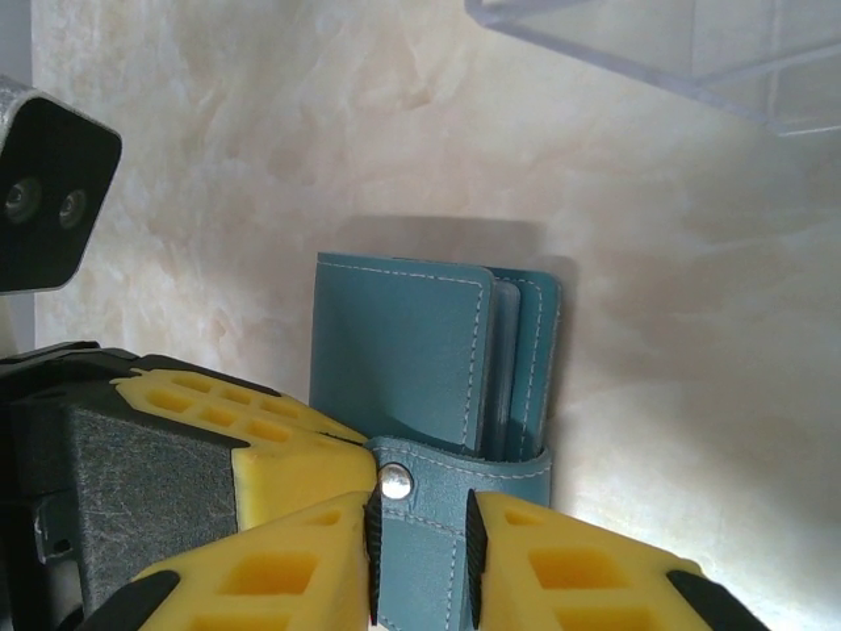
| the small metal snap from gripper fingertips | 4 cm |
